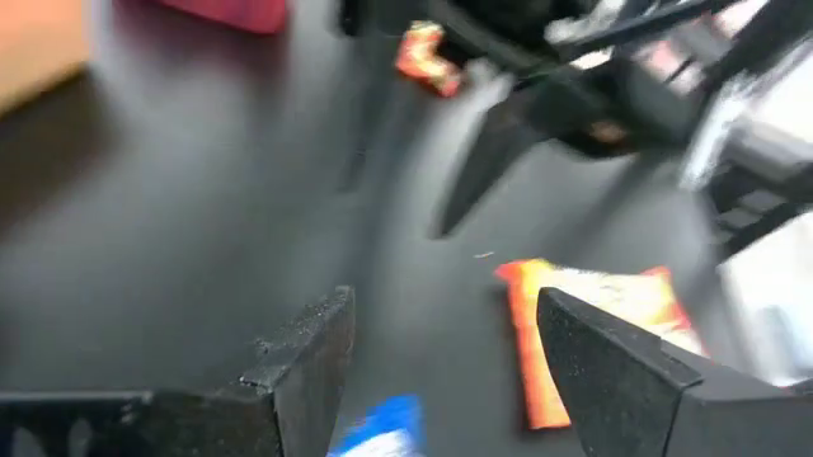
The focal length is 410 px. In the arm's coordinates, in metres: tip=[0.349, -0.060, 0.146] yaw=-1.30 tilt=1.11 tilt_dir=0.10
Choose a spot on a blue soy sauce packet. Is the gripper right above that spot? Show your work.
Blue soy sauce packet: at (388, 437)
Where the gripper would land: (338, 448)
Error right in the image ≈ 0.021 m
Error up in the image ≈ 0.002 m
Image right, in the arm's axes = (cos(yaw), sin(yaw)) = (cos(-1.30), sin(-1.30)) = (0.267, -0.964)
Image up, in the arm's axes = (-sin(yaw), cos(yaw)) = (0.964, 0.267)
Move = error right × image right + error up × image up = 0.021 × (0.267, -0.964) + 0.002 × (0.964, 0.267) = (0.008, -0.020) m
Target = tip + move = (0.349, -0.060) + (0.008, -0.020) = (0.357, -0.080) m
Length of the move = √(0.008² + (-0.020)²) = 0.022 m
Lined up (within 0.02 m)? 0.022 ≥ 0.02, so no
